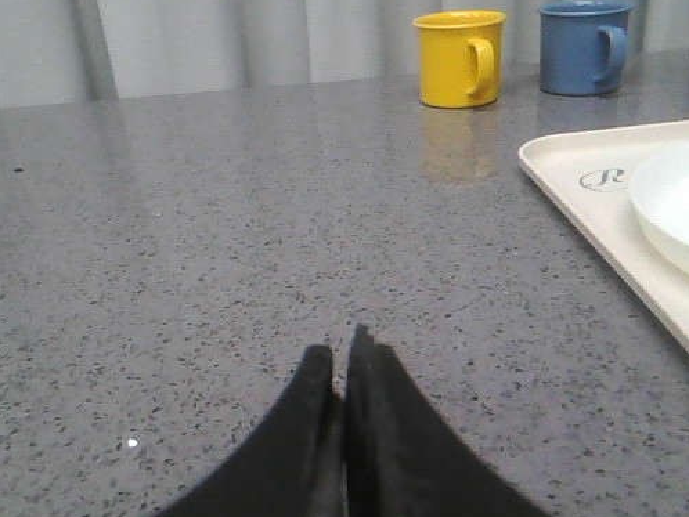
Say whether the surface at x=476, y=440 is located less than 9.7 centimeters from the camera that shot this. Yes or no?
no

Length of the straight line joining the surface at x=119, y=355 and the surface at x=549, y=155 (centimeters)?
approx 29.0 centimeters

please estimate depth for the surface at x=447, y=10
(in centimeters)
The camera is 66.5 centimeters from the surface at x=447, y=10.

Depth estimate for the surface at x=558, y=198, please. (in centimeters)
34.7 centimeters or so.

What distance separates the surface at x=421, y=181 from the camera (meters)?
The surface at x=421, y=181 sits about 0.419 meters away.

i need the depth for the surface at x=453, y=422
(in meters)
It's 0.222 meters away.

